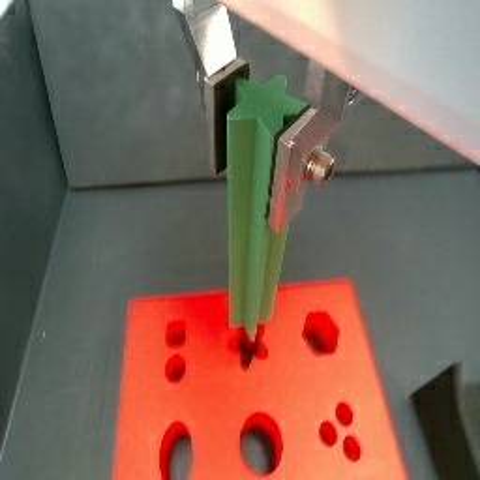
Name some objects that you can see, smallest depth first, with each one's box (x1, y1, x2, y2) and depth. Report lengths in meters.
1. red board with holes: [114, 281, 407, 480], 0.262 m
2. black plastic part: [412, 364, 480, 480], 0.265 m

